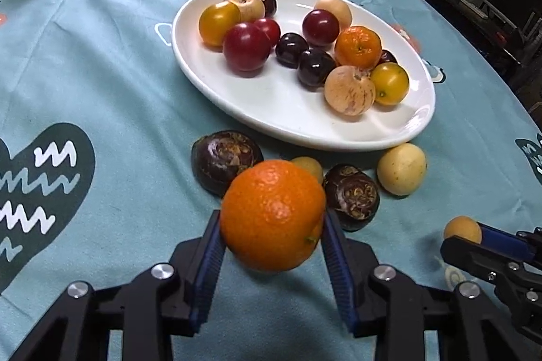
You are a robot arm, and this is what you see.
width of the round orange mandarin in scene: 3.8 centimetres
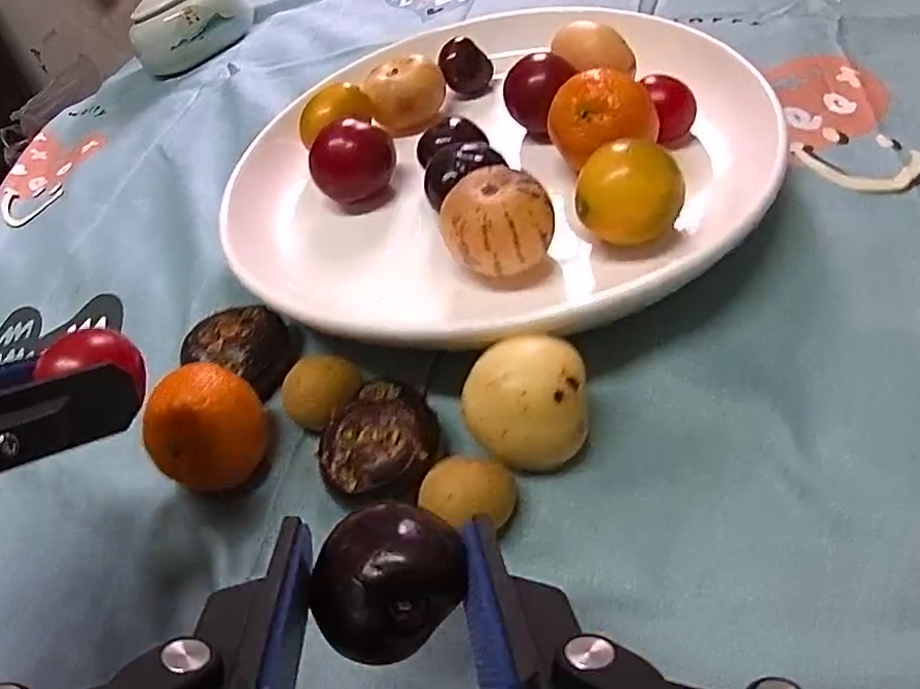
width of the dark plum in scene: 2.7 centimetres
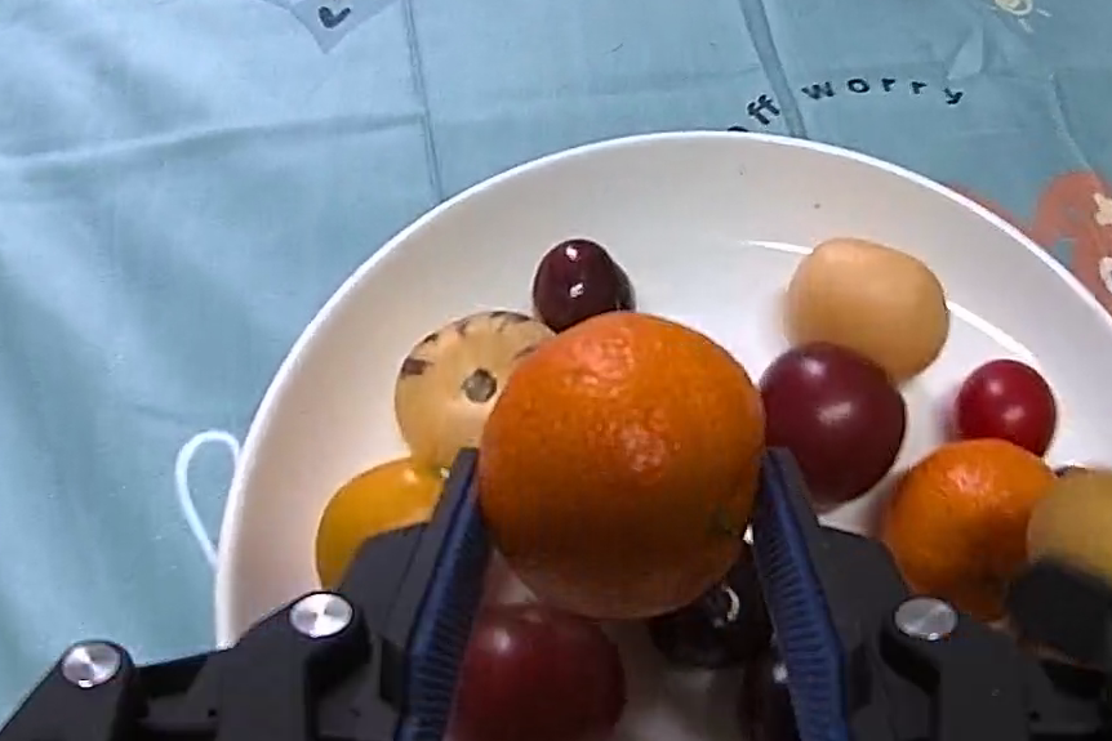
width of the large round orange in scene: 3.9 centimetres
